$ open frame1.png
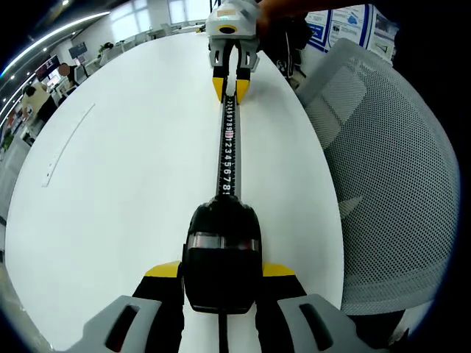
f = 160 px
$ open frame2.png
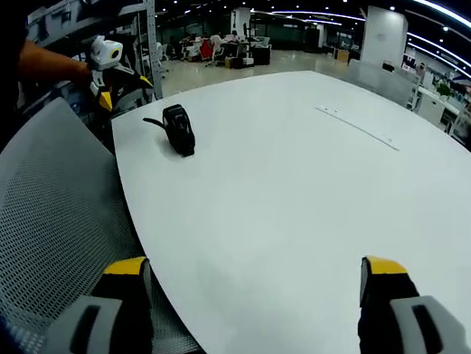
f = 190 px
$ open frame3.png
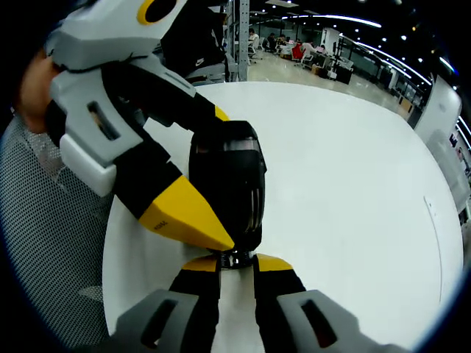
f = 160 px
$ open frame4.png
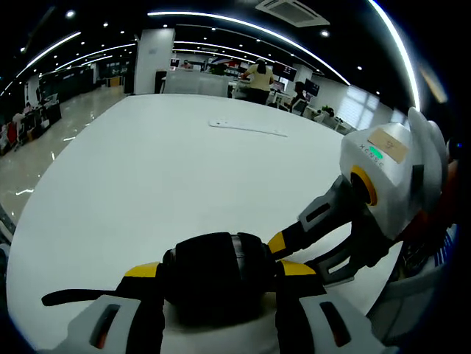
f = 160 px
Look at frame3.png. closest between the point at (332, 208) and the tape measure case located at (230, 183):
the tape measure case located at (230, 183)
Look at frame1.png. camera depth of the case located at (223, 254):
77 mm
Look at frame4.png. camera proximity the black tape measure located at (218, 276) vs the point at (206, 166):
the black tape measure located at (218, 276)
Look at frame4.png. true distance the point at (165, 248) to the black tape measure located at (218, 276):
108 mm
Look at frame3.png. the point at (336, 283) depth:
102 mm
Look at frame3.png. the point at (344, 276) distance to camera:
104 mm
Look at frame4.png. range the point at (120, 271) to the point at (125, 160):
210 mm
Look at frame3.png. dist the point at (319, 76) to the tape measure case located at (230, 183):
4702 mm
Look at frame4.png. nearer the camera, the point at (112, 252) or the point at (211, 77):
the point at (112, 252)
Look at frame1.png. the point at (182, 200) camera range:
180 mm
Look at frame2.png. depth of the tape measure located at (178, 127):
357 mm
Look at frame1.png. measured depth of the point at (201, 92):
281 mm
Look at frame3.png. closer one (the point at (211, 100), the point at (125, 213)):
the point at (125, 213)
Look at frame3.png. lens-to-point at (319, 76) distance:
3083 mm
